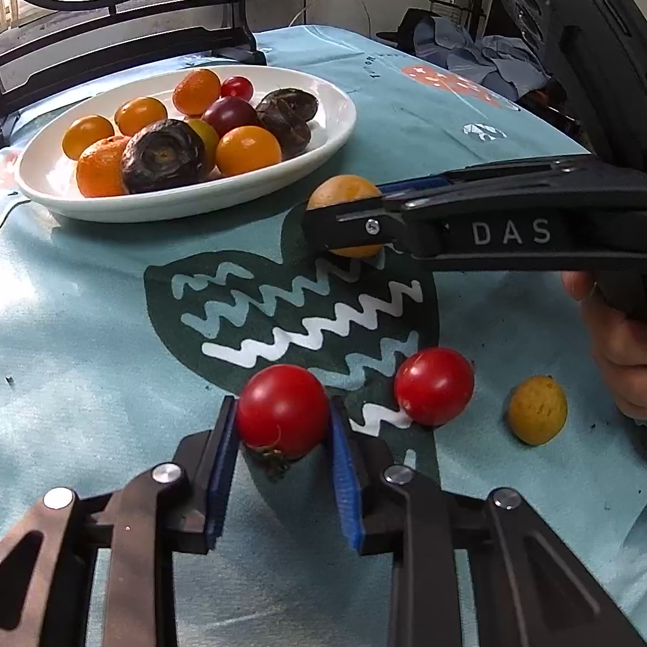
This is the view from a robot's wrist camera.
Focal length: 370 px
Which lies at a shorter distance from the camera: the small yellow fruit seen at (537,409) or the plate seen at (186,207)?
It's the small yellow fruit.
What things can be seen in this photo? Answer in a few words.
Tomatoes, other small fruit, a plate, a tablecloth, grippers and a hand.
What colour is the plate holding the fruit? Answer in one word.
White
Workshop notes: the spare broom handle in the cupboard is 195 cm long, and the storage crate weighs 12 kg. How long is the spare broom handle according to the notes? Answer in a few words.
195 cm
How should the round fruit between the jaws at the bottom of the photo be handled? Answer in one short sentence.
Grip it gently so its skin doesn't split or bruise.
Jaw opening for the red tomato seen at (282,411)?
Probably around 31 mm.
